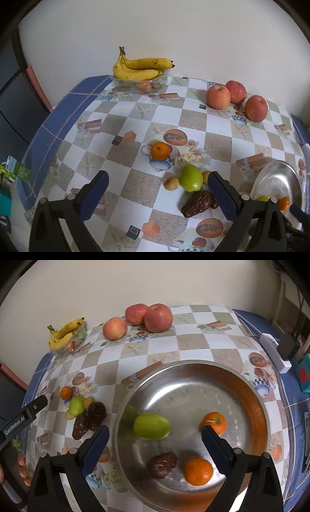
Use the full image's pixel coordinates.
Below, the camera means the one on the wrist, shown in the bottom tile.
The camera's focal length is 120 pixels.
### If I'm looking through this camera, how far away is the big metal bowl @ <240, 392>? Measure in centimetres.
Roughly 16 cm

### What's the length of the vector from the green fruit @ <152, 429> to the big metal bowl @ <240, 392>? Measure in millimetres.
Roughly 153 mm

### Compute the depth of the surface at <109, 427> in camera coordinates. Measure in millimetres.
Roughly 203 mm

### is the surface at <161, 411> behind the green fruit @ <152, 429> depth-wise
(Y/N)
Y

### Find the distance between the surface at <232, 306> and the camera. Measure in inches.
Roughly 11 in

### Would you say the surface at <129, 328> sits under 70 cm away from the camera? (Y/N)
Y

